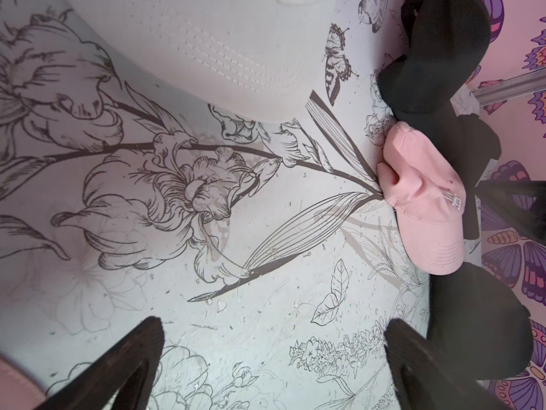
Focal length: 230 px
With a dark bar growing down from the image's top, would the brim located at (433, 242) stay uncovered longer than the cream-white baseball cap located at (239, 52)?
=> yes
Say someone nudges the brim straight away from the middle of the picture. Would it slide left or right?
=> right
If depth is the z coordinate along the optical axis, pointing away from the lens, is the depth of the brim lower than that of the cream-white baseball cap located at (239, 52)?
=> no
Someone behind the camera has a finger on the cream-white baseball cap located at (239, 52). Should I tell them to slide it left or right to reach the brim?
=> right
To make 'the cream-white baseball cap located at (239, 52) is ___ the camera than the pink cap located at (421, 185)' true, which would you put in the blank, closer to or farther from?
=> closer to
